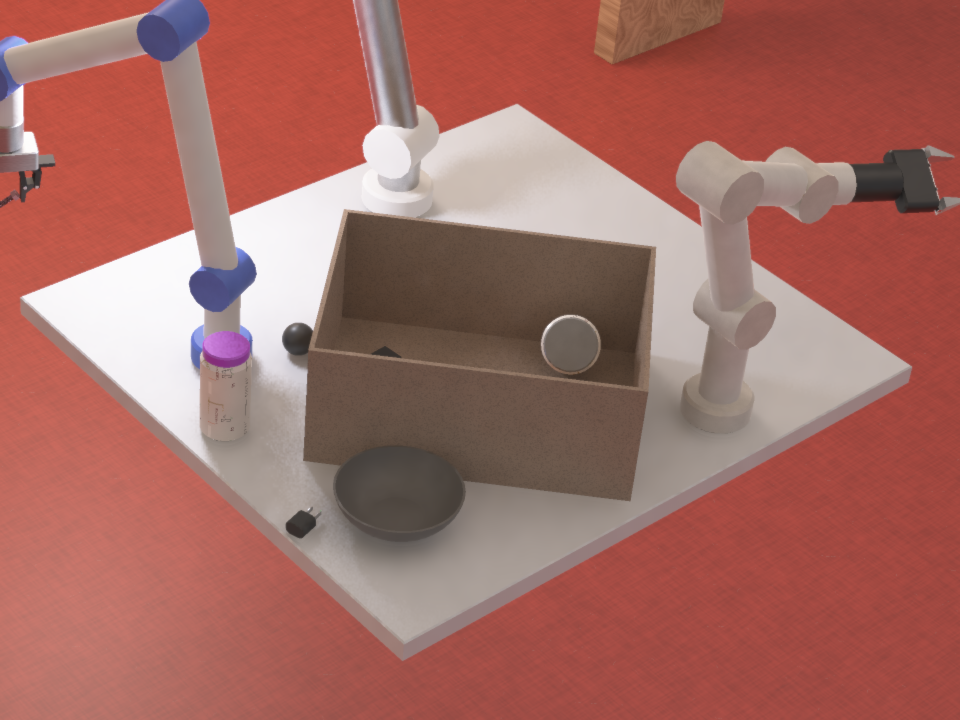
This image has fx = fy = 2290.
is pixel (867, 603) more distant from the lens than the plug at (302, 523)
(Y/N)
Y.
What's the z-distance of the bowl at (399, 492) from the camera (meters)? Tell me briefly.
The camera is 2.75 meters from the bowl at (399, 492).
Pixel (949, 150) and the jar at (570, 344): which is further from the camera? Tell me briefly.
Pixel (949, 150) is the more distant one.
